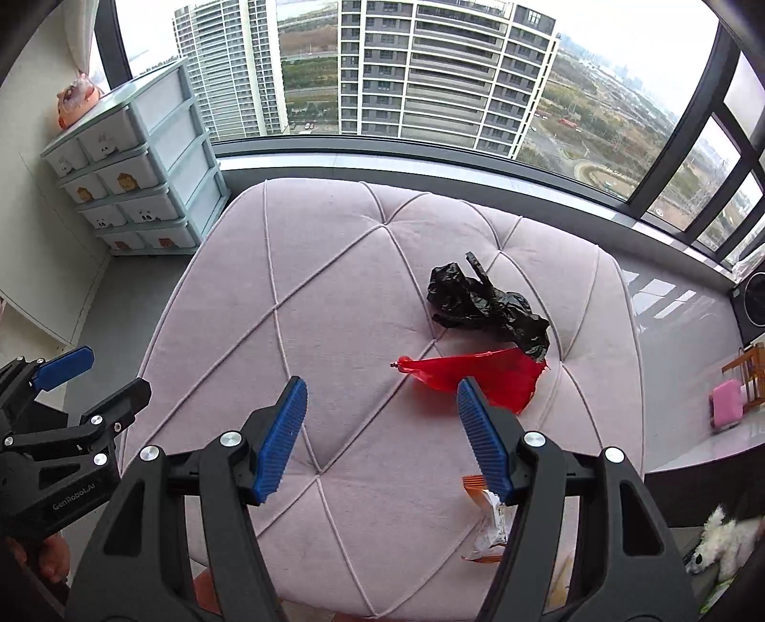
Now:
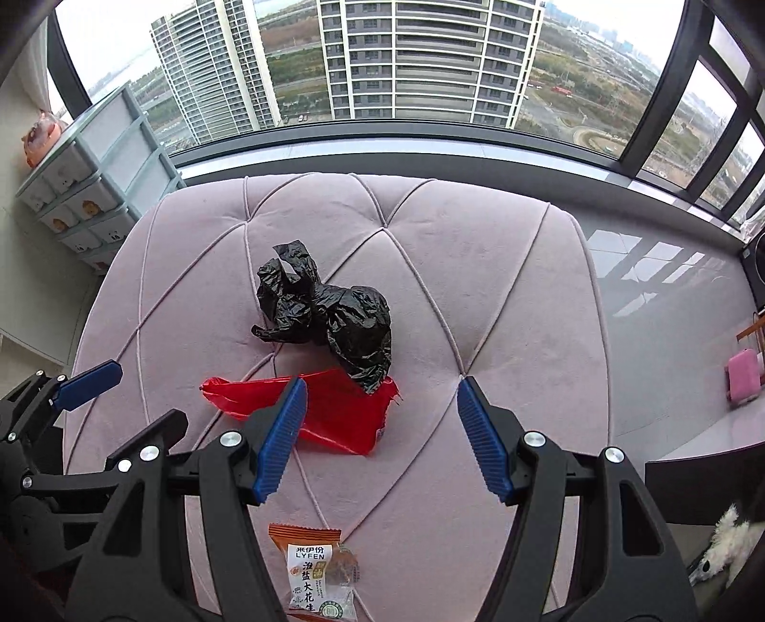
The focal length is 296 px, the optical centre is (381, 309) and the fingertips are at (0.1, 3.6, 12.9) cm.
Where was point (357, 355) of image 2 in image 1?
[527, 338]
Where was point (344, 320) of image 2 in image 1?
[516, 314]
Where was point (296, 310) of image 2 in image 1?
[483, 304]
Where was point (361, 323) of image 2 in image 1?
[531, 317]
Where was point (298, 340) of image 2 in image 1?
[472, 328]
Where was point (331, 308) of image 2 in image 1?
[506, 305]
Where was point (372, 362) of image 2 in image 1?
[537, 343]
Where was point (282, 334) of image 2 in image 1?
[463, 323]
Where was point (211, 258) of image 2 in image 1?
[360, 251]
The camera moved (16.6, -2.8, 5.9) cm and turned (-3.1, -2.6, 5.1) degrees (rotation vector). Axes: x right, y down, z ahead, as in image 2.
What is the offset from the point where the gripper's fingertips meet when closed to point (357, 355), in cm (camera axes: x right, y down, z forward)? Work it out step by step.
In image 1: (527, 338)
Lens distortion: too large to triangulate
Estimated depth ≈ 19.6 cm
Right of the camera = (x − centre x) × depth ÷ focal length = (357 − 381) × 19.6 ÷ 296 = -1.6 cm
Down from the camera = (y − centre y) × depth ÷ focal length = (355 − 309) × 19.6 ÷ 296 = 3.0 cm
From the fingertips = (right, down, depth) − fingertips = (-1.6, 3.0, 19.6) − (0.1, 3.6, 12.9) = (-1.7, -0.6, 6.7) cm
If I closed now, would that point be between the fingertips? no
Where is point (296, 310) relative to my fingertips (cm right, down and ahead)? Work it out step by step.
In image 1: (483, 304)
Lens distortion: small
Corrected for the turn = (483, 304) rotated by (3.1, 2.6, -5.1) degrees = (497, 278)
Parallax in x = 497 − 296 = 201 px
Pixels from centre = 497 − 381 = 116 px
Depth = (focal length × move right − pixels from centre × move ahead) ÷ parallax = (296 × 16.6 − 116 × 5.9) ÷ 201 = (4913.6 − 684.4) ÷ 201 = 4229.2 ÷ 201 = 21.0 cm
Right of the camera ≈ -6.2 cm
Down from the camera ≈ 0.1 cm
From the fingertips = (right, down, depth) − fingertips = (-6.2, 0.1, 21.0) − (0.1, 3.6, 12.9) = (-6.3, -3.5, 8.1) cm
If I closed now, would that point be between the fingertips? no
